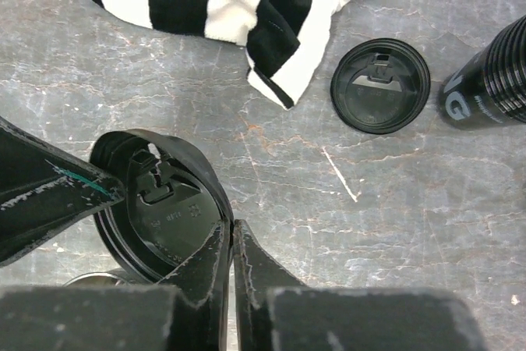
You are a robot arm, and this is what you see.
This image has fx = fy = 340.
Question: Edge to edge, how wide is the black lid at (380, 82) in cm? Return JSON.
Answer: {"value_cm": 9.2}

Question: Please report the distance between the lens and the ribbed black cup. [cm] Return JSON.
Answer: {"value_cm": 25.5}

